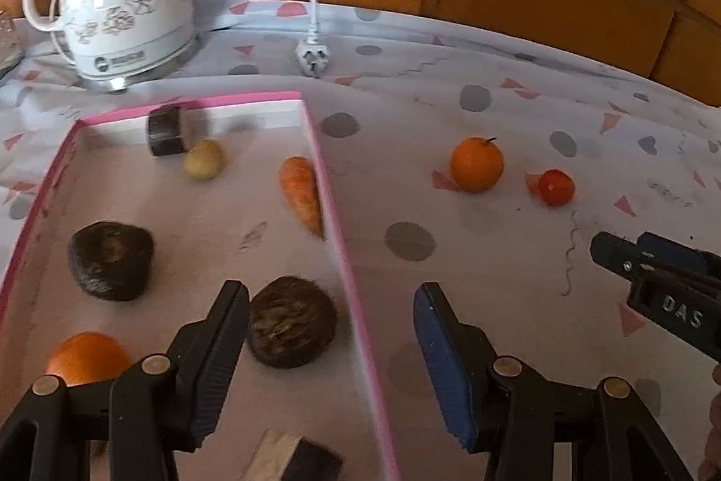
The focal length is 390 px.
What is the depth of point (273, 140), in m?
0.279
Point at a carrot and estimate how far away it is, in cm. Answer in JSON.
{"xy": [295, 175], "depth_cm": 23.1}
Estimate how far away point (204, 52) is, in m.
0.393
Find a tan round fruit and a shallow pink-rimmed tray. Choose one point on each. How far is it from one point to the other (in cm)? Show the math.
Tan round fruit: at (204, 160), depth ≈ 23.8 cm
Shallow pink-rimmed tray: at (232, 226), depth ≈ 22.3 cm
Difference across the image ≈ 4.6 cm
Depth difference = 23.8 - 22.3 = 1.5 cm
Straight-line distance = √(difference across the image² + depth difference²) = √(4.6² + 1.5²) = 4.8 cm
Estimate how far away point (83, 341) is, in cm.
13.2
